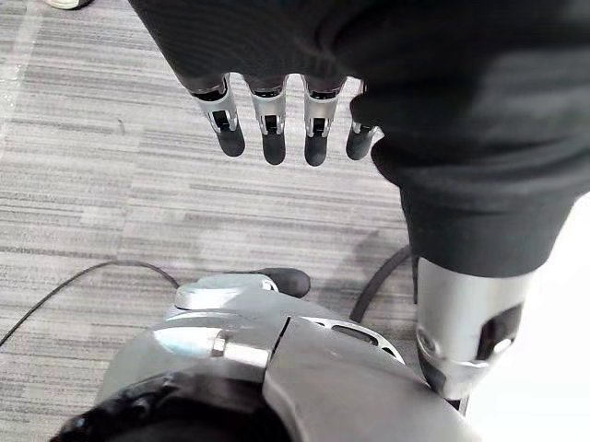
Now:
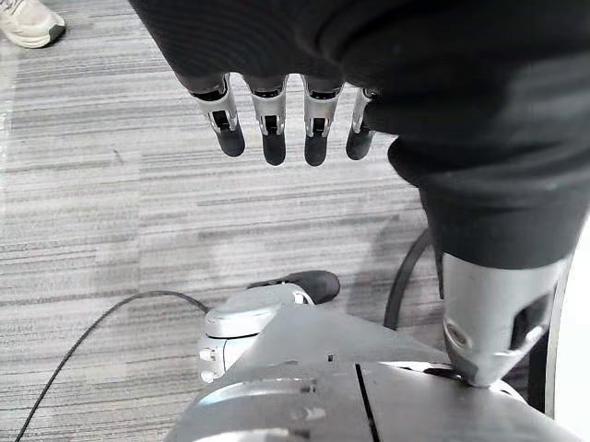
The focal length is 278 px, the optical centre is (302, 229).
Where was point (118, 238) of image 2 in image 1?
[107, 204]
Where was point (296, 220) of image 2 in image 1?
[280, 218]
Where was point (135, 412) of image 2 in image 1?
[91, 372]
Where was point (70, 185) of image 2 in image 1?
[70, 145]
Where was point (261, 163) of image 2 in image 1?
[259, 158]
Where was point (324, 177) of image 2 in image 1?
[315, 182]
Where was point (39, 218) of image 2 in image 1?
[33, 171]
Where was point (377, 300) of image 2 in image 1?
[343, 307]
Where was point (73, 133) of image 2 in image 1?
[83, 96]
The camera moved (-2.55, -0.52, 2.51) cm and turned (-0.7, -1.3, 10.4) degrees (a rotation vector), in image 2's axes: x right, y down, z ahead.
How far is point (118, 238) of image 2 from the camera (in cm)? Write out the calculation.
Match in image 1: (107, 204)
Lens distortion: small
Corrected for the turn = (107, 204) rotated by (0.7, 1.3, -10.4) degrees = (115, 236)
Disparity in x = 115 − 118 = -3 px, too small to triangulate
Depth ≈ 57.4 cm
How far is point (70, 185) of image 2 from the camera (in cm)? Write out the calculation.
Match in image 1: (70, 145)
Lens distortion: small
Corrected for the turn = (70, 145) rotated by (0.7, 1.3, -10.4) degrees = (68, 185)
Disparity in x = 68 − 70 = -2 px, too small to triangulate
Depth ≈ 58.7 cm
